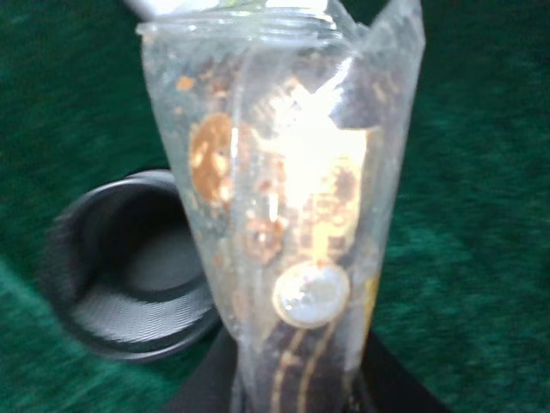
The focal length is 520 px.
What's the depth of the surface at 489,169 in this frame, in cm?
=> The camera is 37 cm from the surface at 489,169.
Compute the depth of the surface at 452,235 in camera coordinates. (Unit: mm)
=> Estimated at 372 mm.
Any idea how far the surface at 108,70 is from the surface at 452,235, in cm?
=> 25 cm
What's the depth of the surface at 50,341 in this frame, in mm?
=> Estimated at 340 mm.
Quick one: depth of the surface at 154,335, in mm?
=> That's 270 mm.
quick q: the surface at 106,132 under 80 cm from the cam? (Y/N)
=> Y
